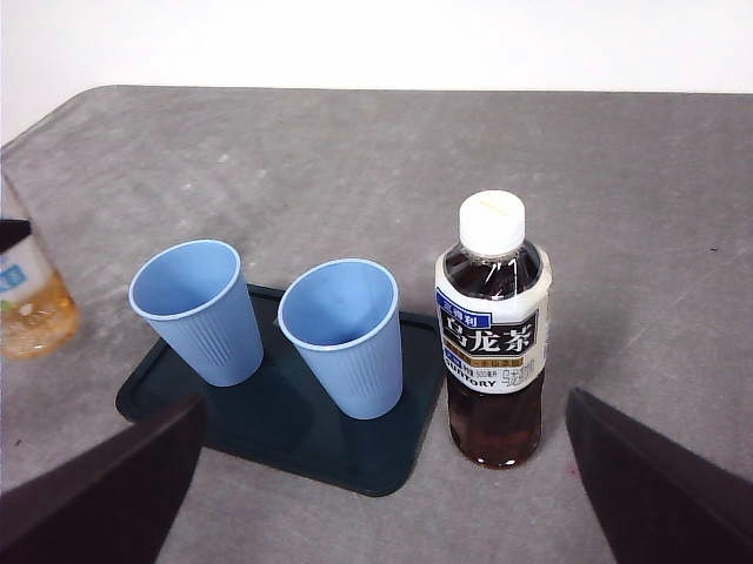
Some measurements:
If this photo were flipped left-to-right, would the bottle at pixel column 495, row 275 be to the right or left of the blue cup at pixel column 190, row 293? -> left
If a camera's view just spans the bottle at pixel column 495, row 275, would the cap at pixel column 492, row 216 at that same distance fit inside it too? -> yes
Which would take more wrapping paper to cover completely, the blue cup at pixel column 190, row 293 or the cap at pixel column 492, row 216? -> the blue cup
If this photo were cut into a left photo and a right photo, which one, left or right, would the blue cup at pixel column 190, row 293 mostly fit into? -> left
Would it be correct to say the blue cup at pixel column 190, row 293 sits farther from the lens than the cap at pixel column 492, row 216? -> yes
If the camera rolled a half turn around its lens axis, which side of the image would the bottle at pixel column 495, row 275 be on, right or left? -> left
